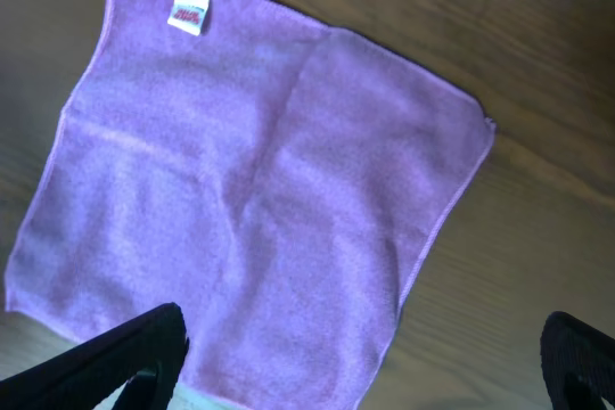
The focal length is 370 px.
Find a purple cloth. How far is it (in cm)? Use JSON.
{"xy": [269, 153], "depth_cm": 26.8}
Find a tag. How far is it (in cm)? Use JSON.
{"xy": [186, 18], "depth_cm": 25.7}
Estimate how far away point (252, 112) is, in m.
0.263
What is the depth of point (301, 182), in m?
0.272
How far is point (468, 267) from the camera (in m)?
0.289
